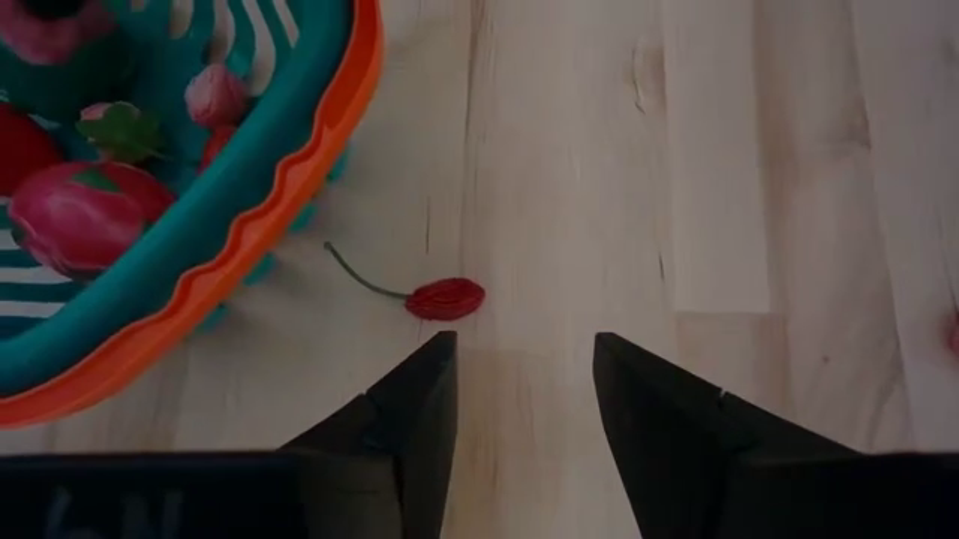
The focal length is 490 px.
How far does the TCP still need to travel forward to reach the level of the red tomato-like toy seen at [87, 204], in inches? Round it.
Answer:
3 in
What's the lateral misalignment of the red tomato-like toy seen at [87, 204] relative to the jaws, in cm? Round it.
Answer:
left by 15 cm
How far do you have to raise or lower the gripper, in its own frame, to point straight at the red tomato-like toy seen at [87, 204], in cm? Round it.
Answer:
up by 2 cm
